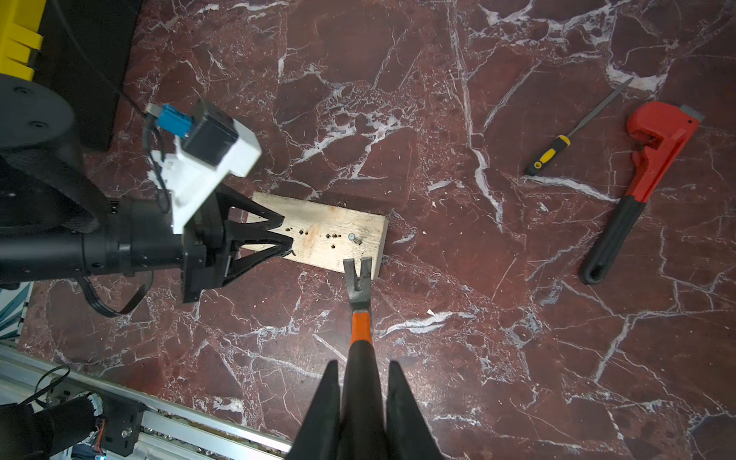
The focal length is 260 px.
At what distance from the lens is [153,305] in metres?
0.443

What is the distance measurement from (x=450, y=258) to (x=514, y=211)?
3.97 inches

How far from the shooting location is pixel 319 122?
423 millimetres

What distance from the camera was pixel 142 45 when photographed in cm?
53.2

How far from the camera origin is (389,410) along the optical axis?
67mm

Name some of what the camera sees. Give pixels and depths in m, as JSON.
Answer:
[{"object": "wooden block", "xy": [317, 238], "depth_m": 0.355}, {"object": "red-headed wrench", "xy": [645, 172], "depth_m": 0.303}, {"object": "nail", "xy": [353, 238], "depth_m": 0.343}]

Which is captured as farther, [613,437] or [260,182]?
[260,182]

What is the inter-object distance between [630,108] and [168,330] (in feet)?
2.423

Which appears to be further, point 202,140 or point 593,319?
point 593,319

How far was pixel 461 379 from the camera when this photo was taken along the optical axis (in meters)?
0.331

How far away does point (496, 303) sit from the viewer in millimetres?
334

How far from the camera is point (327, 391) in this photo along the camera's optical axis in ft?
0.235

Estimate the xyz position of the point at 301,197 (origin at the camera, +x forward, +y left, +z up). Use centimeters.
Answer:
(41.2, 9.6, 4.4)

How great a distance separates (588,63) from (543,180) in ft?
0.535

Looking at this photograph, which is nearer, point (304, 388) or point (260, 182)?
point (304, 388)

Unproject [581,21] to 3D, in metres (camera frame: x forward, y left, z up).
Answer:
(0.358, -0.305, 0.265)

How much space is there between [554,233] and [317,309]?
1.094 ft

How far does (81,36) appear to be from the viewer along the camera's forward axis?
1.470 ft
